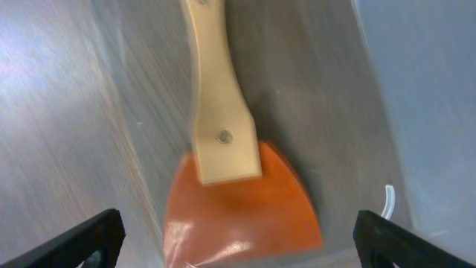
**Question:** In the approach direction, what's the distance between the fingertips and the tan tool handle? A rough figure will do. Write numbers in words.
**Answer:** Five centimetres

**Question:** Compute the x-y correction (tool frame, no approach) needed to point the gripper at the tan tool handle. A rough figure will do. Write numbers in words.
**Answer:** Left one centimetre, up one centimetre

